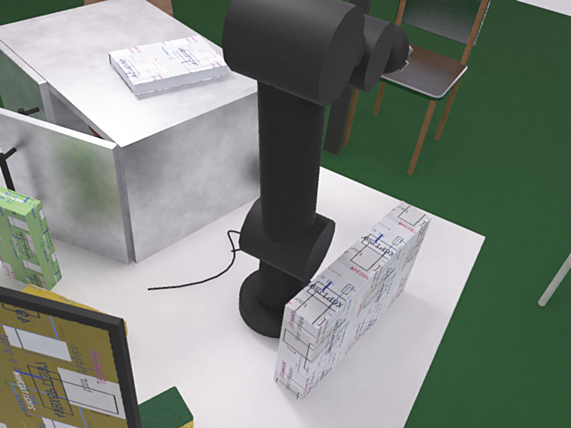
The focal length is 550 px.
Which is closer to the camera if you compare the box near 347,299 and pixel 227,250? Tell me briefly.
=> Looks like the box near 347,299.
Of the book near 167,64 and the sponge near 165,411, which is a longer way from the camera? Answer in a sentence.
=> The book is further.
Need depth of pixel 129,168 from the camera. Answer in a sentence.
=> Its depth is about 867 mm.
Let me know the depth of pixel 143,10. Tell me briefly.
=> Somewhere near 1172 mm.
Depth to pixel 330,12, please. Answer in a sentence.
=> Its depth is about 523 mm.
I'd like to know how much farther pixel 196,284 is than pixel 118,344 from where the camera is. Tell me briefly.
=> Close to 583 mm.
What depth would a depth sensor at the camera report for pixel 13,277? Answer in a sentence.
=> Pixel 13,277 sits about 957 mm away.
